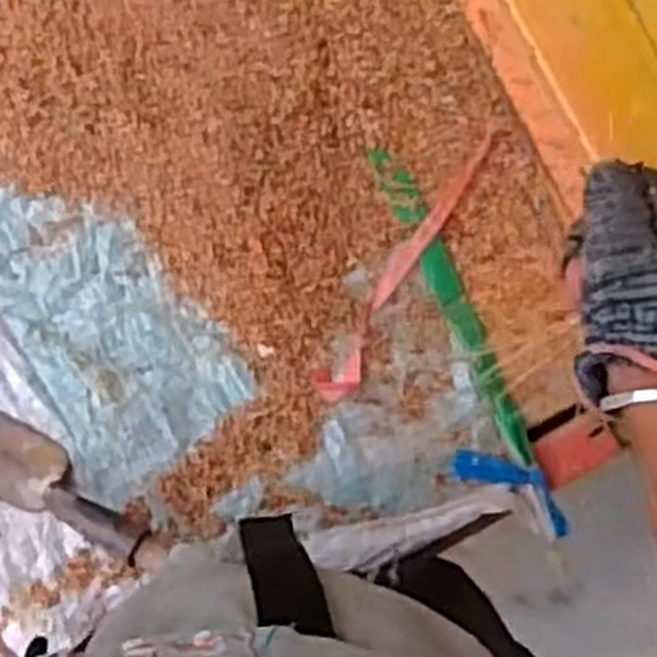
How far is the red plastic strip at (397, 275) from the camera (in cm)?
80.8
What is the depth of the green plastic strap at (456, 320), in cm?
80.8
